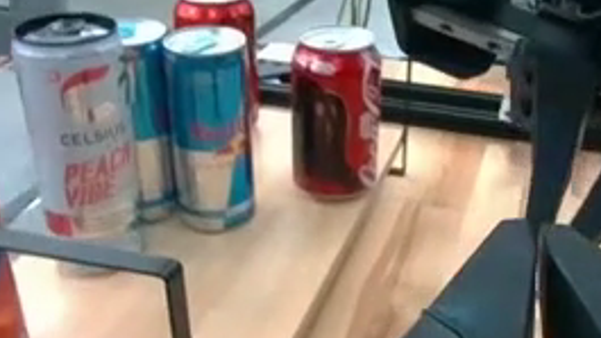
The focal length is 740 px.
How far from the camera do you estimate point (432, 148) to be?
739mm

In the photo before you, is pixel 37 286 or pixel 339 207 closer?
pixel 37 286

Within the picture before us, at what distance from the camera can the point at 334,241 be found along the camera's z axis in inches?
20.87

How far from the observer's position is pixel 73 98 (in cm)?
44.6

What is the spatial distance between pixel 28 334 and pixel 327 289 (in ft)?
0.567

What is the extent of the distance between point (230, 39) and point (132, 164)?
10.0 cm

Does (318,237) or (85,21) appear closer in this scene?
(85,21)

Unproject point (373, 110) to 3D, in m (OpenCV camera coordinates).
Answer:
(0.054, -0.043, 0.543)

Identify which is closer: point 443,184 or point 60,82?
point 60,82

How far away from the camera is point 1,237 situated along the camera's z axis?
31.3 centimetres

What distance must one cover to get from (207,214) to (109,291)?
0.080 m

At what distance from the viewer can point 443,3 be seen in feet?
0.844

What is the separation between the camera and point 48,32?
1.482 ft

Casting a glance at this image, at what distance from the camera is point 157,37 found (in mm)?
508

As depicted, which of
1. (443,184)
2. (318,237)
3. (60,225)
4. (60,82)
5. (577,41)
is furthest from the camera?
(443,184)

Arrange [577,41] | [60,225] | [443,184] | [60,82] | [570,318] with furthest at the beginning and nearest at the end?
[443,184] → [60,225] → [60,82] → [577,41] → [570,318]

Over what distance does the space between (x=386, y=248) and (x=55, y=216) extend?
0.241 metres

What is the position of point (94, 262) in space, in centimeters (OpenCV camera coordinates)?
(-7.3, 3.4, 29.7)

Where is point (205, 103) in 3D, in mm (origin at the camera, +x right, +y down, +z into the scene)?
(-58, -43, 495)

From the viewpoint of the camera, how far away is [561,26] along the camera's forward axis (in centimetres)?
23.5

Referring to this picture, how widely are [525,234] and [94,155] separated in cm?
39.8

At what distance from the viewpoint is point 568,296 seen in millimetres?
80

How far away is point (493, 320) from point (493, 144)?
27.39 inches
